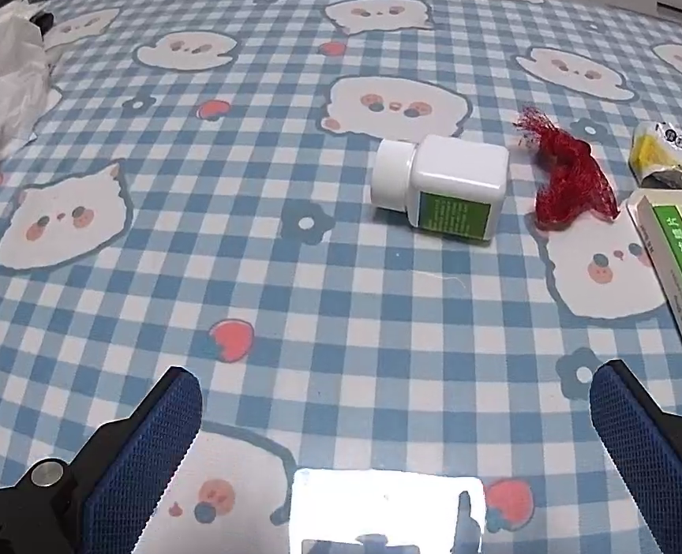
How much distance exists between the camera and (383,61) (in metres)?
0.357

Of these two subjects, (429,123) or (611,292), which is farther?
(429,123)

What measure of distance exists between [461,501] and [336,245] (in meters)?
0.142

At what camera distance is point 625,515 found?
16.6 centimetres

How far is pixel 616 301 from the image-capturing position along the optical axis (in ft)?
0.745

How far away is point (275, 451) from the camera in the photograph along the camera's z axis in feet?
0.642

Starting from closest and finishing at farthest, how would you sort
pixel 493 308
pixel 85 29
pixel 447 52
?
pixel 493 308 < pixel 447 52 < pixel 85 29

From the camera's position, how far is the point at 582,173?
0.251 m

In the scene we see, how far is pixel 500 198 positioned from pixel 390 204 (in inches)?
2.27

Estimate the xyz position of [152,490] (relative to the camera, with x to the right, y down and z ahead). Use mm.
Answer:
(-40, 44, 89)

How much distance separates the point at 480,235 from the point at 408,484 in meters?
0.130

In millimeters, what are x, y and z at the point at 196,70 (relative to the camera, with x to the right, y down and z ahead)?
(-121, -165, 359)

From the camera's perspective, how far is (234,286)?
243mm

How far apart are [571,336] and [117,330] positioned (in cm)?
22.7

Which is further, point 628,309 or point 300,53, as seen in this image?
point 300,53

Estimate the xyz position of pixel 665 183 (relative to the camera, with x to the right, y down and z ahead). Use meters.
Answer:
(0.219, -0.061, 0.272)

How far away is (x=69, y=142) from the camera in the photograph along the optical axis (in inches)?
12.51

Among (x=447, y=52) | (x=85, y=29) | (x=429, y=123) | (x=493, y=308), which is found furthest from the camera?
(x=85, y=29)

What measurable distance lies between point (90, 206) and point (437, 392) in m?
0.234

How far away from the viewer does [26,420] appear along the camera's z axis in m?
0.201

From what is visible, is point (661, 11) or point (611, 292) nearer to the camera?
point (611, 292)

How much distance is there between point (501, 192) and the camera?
8.73 inches

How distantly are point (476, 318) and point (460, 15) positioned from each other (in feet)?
1.072
